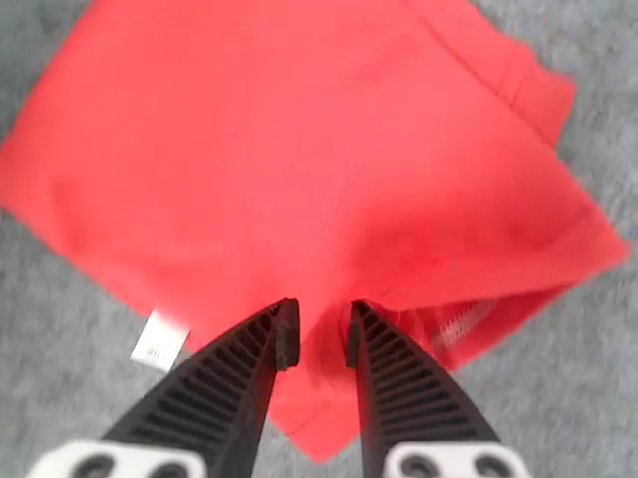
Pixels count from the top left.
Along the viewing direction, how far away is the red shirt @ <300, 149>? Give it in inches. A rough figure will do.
7 inches
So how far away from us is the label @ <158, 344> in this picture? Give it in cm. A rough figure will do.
18 centimeters
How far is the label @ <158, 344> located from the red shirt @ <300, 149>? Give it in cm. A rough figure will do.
10 centimeters
